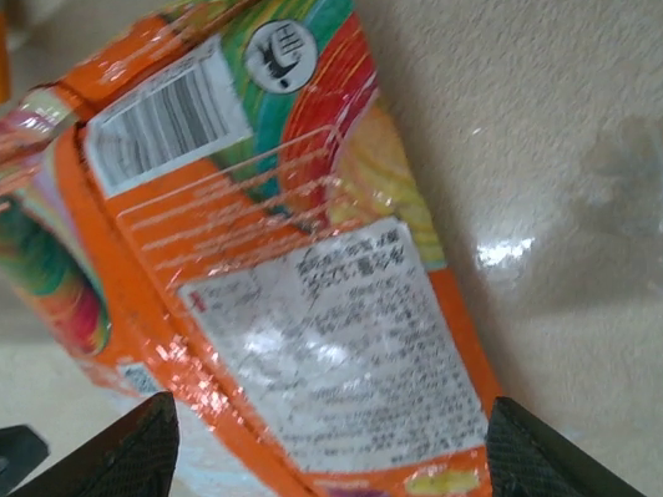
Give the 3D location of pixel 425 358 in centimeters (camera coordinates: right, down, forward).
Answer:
(1.9, 2.2, 9.6)

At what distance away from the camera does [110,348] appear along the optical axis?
0.122 meters

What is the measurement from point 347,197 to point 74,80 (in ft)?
0.195

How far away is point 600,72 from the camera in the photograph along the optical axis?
0.247 ft

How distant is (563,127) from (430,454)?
7.4cm

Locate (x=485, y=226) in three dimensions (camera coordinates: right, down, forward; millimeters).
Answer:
(30, -4, 97)

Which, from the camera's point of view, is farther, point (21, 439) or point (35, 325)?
point (35, 325)

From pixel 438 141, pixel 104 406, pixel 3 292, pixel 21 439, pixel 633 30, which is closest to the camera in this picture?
pixel 633 30

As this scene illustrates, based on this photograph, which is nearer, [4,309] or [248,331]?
[248,331]

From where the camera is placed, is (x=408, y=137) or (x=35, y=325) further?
(x=35, y=325)

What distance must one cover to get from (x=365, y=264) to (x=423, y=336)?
0.062ft

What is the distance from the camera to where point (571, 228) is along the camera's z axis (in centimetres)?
9.0

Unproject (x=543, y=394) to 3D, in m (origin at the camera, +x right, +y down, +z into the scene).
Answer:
(0.050, 0.034, 0.114)

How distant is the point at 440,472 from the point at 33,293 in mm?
110

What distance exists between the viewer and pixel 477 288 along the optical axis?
0.106m

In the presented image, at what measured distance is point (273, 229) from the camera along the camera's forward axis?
8.7 centimetres

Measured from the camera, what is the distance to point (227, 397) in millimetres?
115

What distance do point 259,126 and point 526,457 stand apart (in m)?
0.068

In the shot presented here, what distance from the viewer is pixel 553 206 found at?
0.089 metres

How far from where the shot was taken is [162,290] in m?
0.103

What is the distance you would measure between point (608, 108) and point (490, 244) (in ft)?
0.106

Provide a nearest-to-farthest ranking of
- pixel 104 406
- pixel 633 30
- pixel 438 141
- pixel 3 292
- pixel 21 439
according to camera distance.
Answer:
pixel 633 30, pixel 438 141, pixel 21 439, pixel 3 292, pixel 104 406

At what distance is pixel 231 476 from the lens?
0.468 ft
